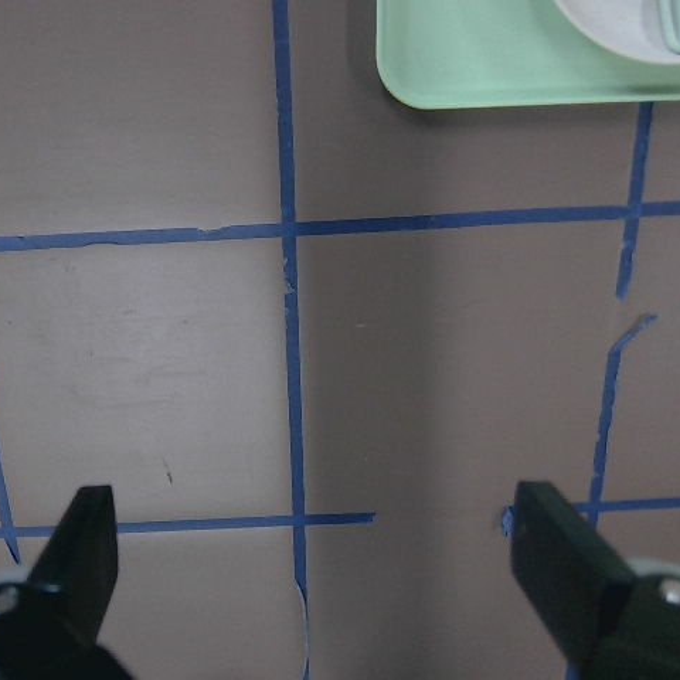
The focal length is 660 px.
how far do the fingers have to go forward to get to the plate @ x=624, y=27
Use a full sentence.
For the fingertips to be even with the plate @ x=624, y=27, the arm must advance 12.3 inches.
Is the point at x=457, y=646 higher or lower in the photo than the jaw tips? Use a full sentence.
In the photo, the point at x=457, y=646 appears lower than the jaw tips.
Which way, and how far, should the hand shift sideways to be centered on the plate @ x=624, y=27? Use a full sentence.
The side offset from the fingertips to the plate @ x=624, y=27 works out to 8.3 inches to the right.
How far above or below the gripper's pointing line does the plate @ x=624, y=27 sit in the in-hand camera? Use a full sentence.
For the arm to point straight at the plate @ x=624, y=27, its up/down shift in the gripper's own frame is 7.0 inches up.
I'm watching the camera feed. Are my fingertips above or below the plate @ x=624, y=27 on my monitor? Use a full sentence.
The fingertips appear below the plate @ x=624, y=27 in the shot.
